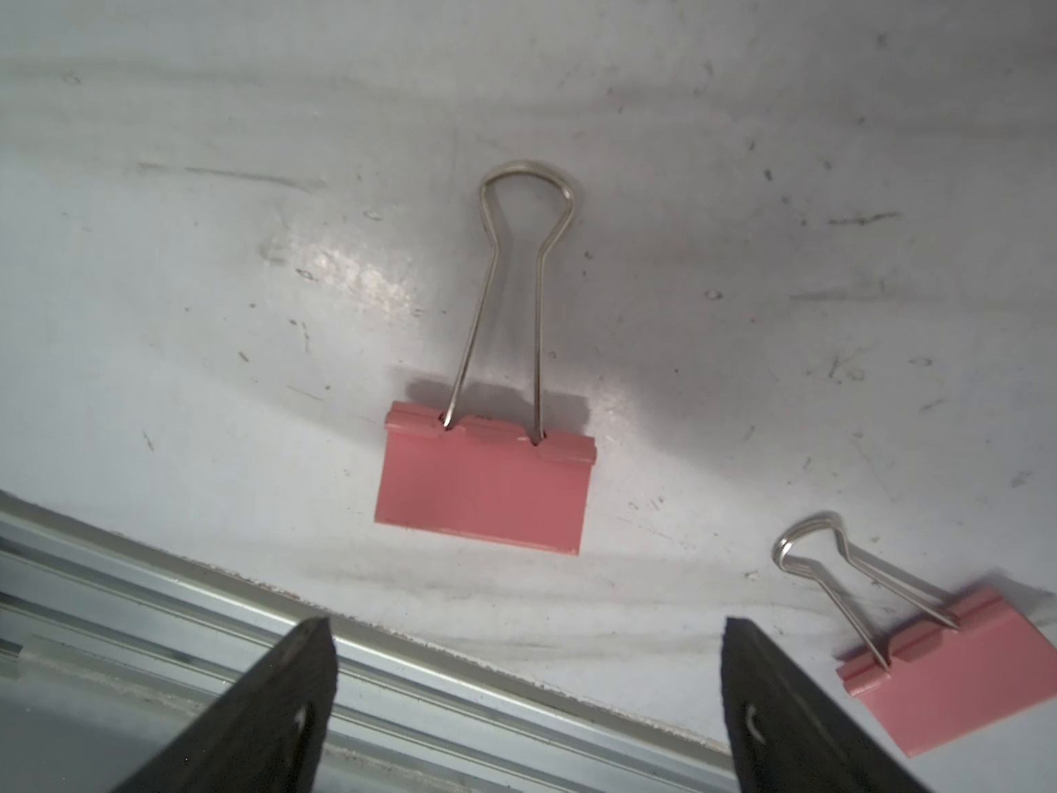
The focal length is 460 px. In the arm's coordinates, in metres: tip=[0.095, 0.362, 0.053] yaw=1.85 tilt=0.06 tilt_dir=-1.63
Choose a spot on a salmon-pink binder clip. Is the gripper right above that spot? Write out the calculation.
Salmon-pink binder clip: at (484, 493)
Where the gripper would land: (537, 556)
Gap right in the picture: about -0.013 m
Gap up in the picture: about 0.015 m
Picture right, in the arm's axes = (cos(yaw), sin(yaw)) = (cos(1.85), sin(1.85)) = (-0.276, 0.961)
Picture up, in the arm's axes = (-sin(yaw), cos(yaw)) = (-0.961, -0.276)
Move = gap right * picture right + gap up * picture up = -0.013 * (-0.276, 0.961) + 0.015 * (-0.961, -0.276) = (-0.011, -0.017) m
New position = tip + move = (0.095, 0.362) + (-0.011, -0.017) = (0.084, 0.345) m
Length of the move = sqrt((-0.011)^2 + (-0.017)^2) = 0.02025 m
Lined up (within 0.02 m)? 0.02025 >= 0.02, so no
